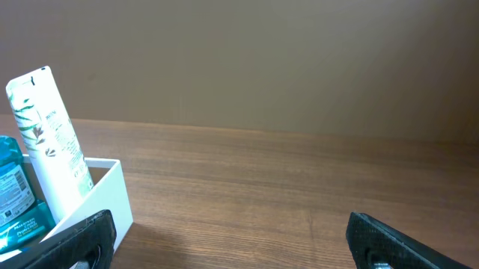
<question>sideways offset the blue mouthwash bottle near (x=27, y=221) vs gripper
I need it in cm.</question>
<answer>Left by 25 centimetres</answer>
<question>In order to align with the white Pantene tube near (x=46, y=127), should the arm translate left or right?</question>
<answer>Left</answer>
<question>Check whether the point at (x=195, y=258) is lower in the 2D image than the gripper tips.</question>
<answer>Yes</answer>
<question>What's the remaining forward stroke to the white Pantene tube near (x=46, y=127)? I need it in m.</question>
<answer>Roughly 0.13 metres</answer>
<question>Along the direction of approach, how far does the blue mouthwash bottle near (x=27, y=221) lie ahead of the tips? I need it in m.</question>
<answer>Roughly 0.14 metres</answer>
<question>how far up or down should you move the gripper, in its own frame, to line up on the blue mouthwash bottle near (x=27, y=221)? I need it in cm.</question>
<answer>Down by 14 centimetres</answer>
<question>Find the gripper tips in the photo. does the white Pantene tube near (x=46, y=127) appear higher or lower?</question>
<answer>Higher</answer>
